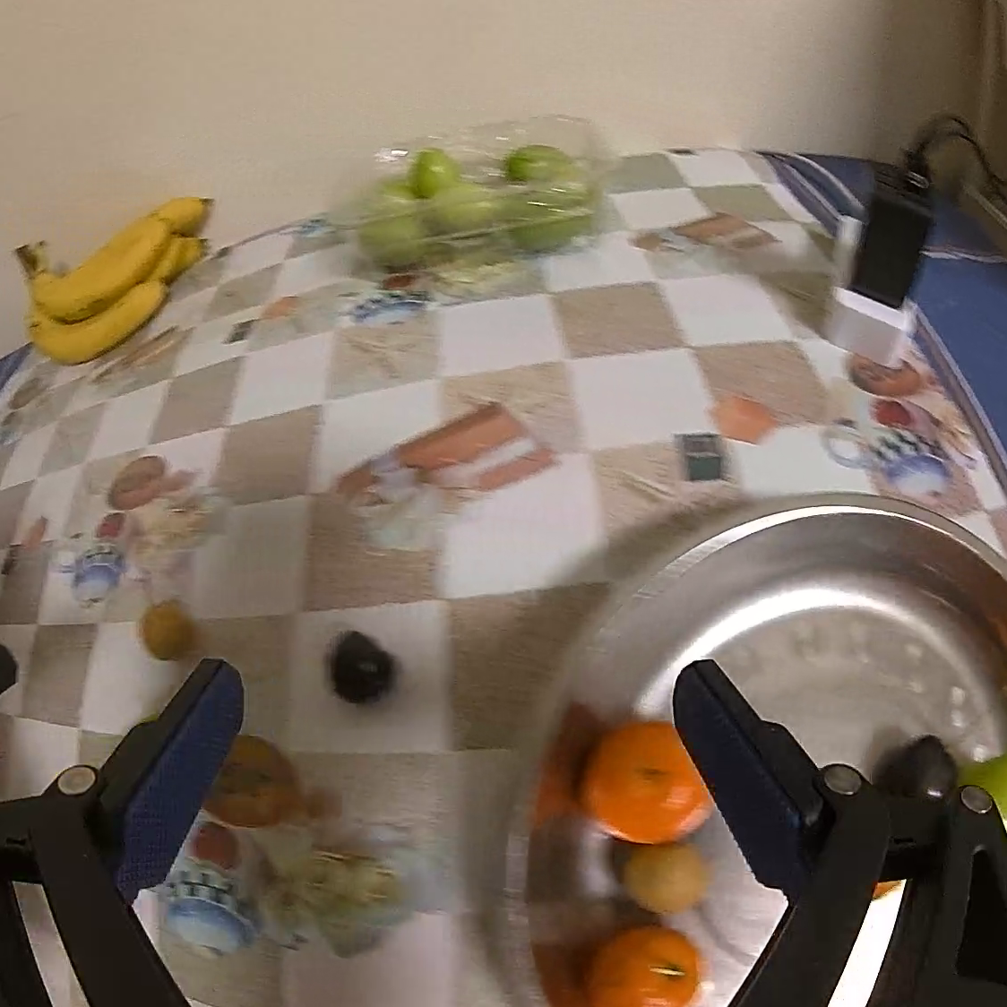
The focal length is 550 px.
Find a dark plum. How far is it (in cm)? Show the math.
Pixel: (360, 667)
Opposite edges: (328, 654), (394, 688)
Size in pixels = √((394 − 328)² + (688 − 654)²) = 74 px
Actual size ≈ 2.8 cm
Distance = focal length × actual size ÷ size in pixels = 550 × 2.8 ÷ 74 = 20.8 cm
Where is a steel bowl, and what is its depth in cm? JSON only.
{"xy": [815, 541], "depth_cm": 17.2}
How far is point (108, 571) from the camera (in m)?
0.277
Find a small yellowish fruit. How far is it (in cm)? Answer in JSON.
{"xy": [665, 873], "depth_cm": 13.3}
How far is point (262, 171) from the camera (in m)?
0.409
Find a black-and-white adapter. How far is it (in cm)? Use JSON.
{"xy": [877, 271], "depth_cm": 20.2}
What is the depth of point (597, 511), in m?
0.227
